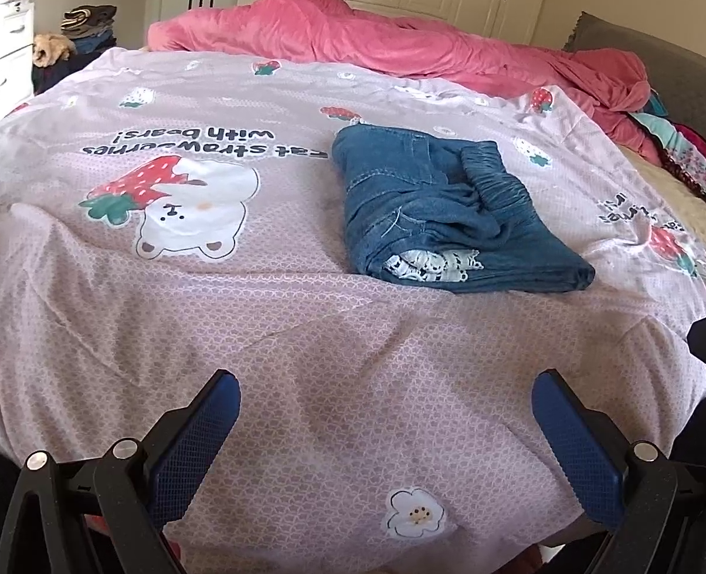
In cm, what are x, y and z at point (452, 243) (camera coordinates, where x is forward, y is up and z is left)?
(21.9, 2.7, -6.2)

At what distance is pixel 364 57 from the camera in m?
0.742

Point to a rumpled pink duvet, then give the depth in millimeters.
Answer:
(414, 43), 758 millimeters

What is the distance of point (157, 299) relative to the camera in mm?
182

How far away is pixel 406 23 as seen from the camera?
1231 millimetres

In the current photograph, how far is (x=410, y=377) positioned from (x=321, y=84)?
542 millimetres

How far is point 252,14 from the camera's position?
0.646 meters

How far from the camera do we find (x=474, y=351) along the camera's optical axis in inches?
7.59

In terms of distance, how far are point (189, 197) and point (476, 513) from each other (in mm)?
280

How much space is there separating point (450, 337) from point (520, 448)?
7.4cm

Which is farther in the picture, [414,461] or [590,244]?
[590,244]

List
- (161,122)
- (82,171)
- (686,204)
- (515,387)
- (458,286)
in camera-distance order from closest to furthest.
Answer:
(515,387), (458,286), (82,171), (161,122), (686,204)

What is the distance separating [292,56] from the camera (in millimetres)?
729

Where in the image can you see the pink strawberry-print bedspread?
[150,313]

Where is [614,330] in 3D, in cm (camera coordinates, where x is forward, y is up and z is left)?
(21.0, -3.3, -18.7)

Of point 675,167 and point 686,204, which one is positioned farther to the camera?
point 675,167

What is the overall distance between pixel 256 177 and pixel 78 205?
157mm

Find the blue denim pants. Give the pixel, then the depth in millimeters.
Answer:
(443, 213), 190 millimeters

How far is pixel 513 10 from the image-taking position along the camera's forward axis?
2070 millimetres

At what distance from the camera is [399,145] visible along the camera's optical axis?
0.274 m
